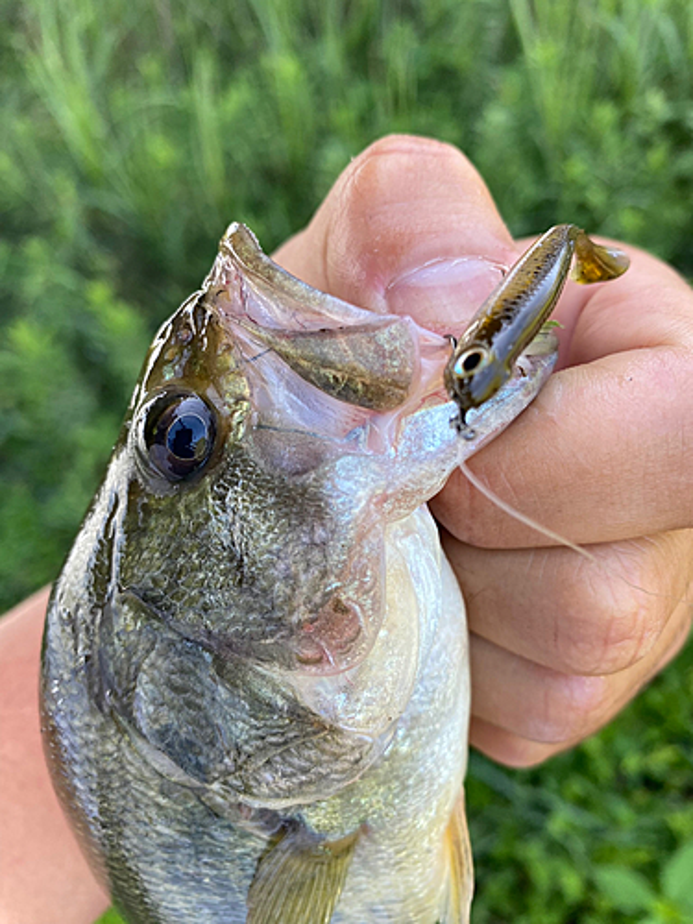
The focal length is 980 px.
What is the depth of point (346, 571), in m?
0.148
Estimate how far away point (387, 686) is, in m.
0.159
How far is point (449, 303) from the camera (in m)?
0.162
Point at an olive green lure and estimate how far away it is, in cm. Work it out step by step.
Position in the image: (523, 311)
Opposite edges: (449, 394), (588, 237)
Span in pixels = √((588 − 449)² + (394 − 237)²) = 210 px
Real span ≈ 2.7 cm
Depth = focal length × real span ÷ span in pixels = 980 × 2.7 ÷ 210 = 12.6 cm
